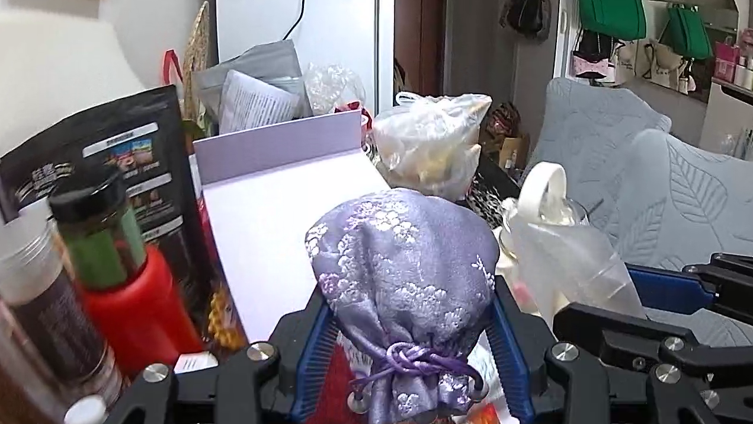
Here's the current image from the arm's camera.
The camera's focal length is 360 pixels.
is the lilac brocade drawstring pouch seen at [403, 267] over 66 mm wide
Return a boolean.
False
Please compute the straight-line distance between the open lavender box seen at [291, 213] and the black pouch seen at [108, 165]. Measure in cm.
21 cm
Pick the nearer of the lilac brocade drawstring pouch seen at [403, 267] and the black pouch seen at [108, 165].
The lilac brocade drawstring pouch
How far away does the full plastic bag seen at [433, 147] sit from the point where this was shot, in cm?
50 cm
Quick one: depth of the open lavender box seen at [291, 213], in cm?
39 cm
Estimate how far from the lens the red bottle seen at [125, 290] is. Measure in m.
0.21 m
